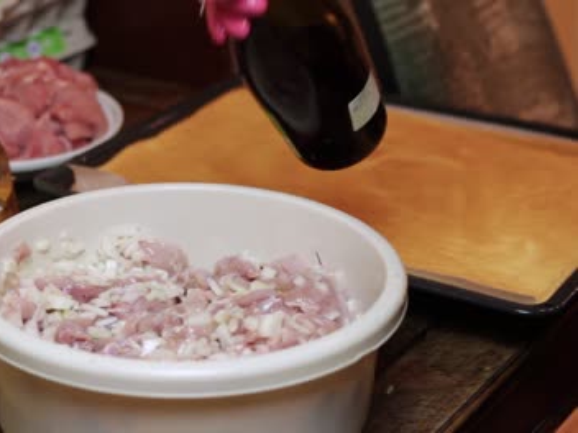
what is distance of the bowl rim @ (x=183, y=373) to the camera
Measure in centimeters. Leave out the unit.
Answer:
100.4
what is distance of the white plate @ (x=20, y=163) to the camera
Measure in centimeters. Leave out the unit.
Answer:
146.2
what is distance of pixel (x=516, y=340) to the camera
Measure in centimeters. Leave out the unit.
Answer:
125.8
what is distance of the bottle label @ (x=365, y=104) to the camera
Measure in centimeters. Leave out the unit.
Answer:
115.7
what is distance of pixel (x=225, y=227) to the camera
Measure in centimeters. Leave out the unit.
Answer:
123.1
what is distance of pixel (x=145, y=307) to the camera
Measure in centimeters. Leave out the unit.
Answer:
113.8
